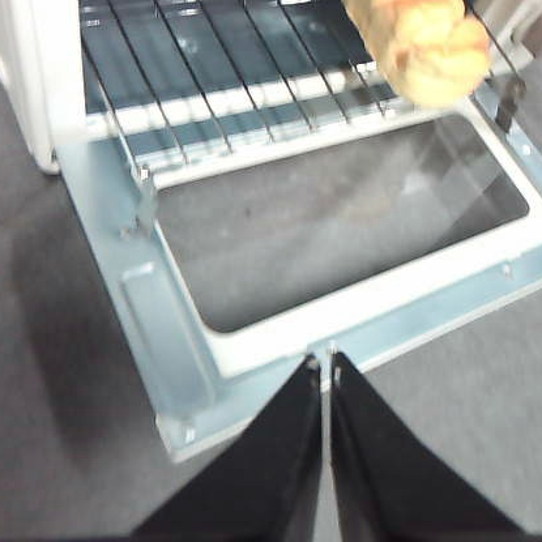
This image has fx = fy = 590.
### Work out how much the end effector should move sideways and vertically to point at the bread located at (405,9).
4.1 cm right / 7.1 cm up

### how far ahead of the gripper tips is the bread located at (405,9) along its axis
approx. 22.0 cm

